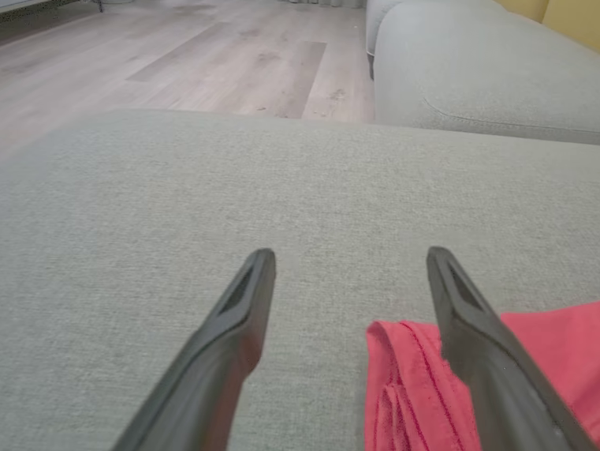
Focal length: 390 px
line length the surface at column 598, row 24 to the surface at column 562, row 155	1013mm
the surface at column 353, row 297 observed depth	215mm
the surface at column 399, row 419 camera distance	150mm
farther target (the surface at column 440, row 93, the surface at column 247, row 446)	the surface at column 440, row 93
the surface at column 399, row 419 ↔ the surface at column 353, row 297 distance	75mm
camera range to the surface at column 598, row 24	999mm
